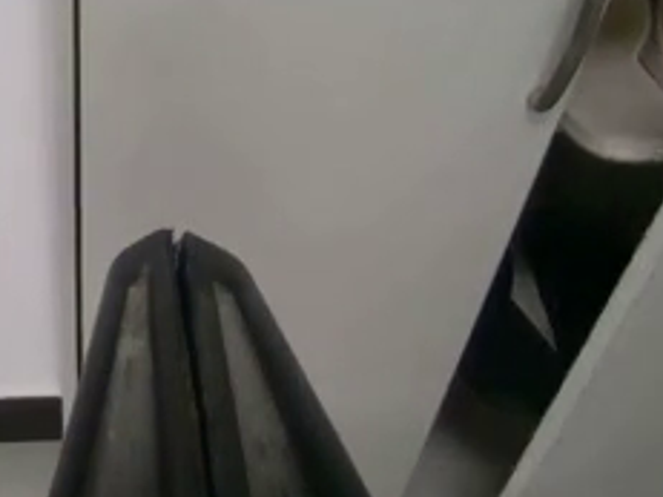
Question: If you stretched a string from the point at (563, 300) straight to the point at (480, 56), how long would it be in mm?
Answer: The point at (480, 56) lies at a distance from the point at (563, 300) of about 355 mm.

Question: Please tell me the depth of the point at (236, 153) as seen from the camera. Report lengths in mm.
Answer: Judging by eye, the point at (236, 153) is 452 mm from the camera.

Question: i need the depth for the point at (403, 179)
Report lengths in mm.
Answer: The range from the camera to the point at (403, 179) is 498 mm.

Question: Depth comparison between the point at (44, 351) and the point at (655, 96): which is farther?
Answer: Looking at the point at (44, 351) and the point at (655, 96), the one further back is the point at (44, 351).

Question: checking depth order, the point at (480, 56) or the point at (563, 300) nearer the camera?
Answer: Of the point at (480, 56) and the point at (563, 300), nearest the camera position is the point at (480, 56).

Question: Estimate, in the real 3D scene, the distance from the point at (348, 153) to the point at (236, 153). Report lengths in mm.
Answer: A straight line from the point at (348, 153) to the point at (236, 153) would be 56 mm long.

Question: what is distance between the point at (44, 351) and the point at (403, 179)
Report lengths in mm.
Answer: distance from the point at (44, 351) to the point at (403, 179) is roughly 499 mm

